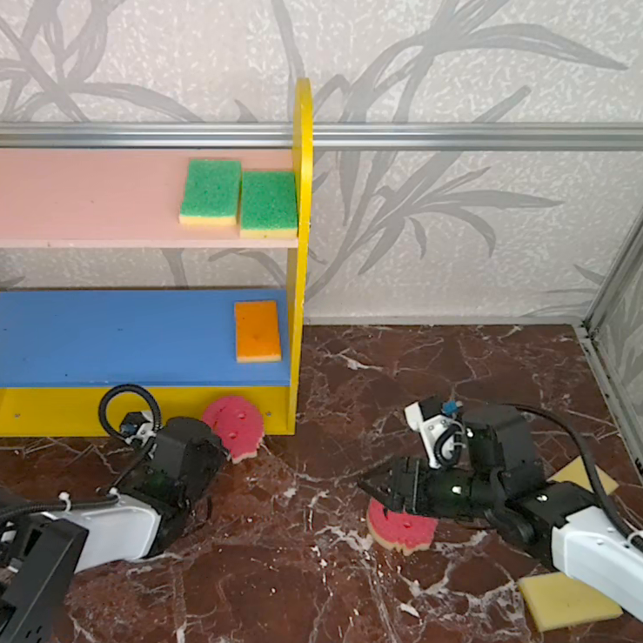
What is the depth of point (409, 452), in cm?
105.9
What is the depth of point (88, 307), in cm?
105.2
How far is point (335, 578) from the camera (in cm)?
91.5
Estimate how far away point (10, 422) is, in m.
1.08
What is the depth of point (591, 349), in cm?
123.4
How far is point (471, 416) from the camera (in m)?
0.71
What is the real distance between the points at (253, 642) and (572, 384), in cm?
72.6
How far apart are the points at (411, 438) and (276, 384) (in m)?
0.27
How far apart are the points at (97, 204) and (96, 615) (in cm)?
55.1
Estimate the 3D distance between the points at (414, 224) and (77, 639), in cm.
85.0
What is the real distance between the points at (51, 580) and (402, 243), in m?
0.87
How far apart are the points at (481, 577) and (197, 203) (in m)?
0.65
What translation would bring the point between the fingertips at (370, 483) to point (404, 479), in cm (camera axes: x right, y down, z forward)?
2.6, -1.8, -8.5
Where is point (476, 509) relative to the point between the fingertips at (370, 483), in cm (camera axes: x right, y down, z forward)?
9.7, 0.8, -12.9
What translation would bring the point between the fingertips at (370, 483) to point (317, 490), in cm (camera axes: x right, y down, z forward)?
-5.5, 3.9, 16.9
